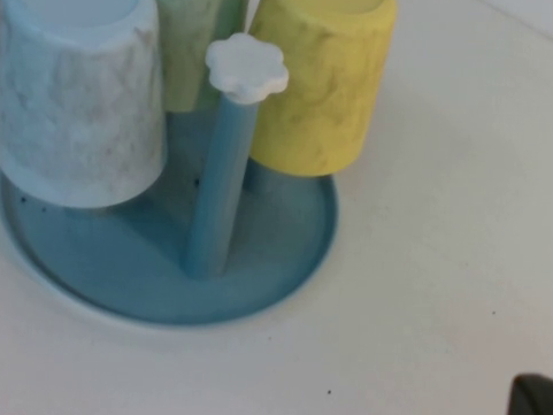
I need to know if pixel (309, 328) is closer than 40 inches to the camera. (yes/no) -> Yes
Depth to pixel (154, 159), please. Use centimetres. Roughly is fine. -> Relative to the camera, pixel (154, 159) sits at a depth of 32 centimetres.
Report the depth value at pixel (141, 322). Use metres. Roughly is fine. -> The distance from the camera to pixel (141, 322) is 0.35 metres.
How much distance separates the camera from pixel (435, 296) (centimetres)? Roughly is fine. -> From the lens, pixel (435, 296) is about 40 centimetres away.
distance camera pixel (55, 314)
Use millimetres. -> The distance from the camera to pixel (55, 314) is 342 millimetres.
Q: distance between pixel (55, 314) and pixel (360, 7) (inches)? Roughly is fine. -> Pixel (55, 314) and pixel (360, 7) sit about 8 inches from each other.
